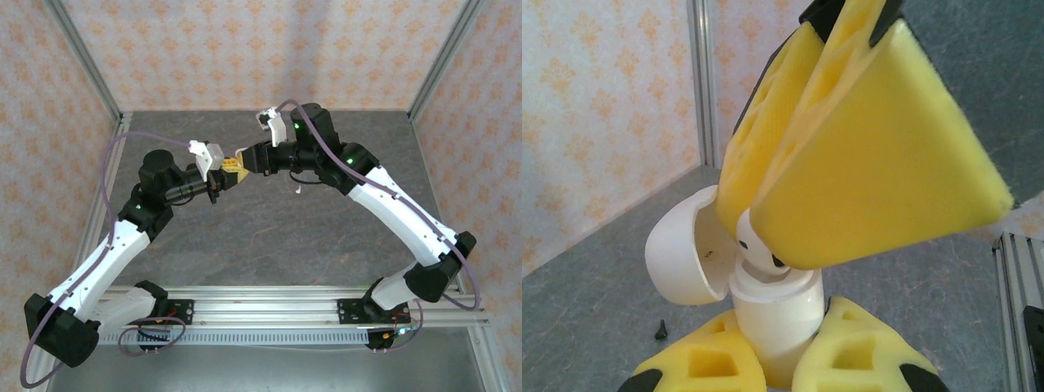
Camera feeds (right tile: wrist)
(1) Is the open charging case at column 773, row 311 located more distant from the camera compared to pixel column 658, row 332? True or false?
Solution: False.
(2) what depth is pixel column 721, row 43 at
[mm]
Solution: 794 millimetres.
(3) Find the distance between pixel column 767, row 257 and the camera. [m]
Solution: 0.069 metres.
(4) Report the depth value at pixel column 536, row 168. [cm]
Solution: 54.4 centimetres.
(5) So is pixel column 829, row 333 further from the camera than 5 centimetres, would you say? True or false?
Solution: True.
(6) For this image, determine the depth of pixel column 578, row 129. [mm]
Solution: 593 millimetres.
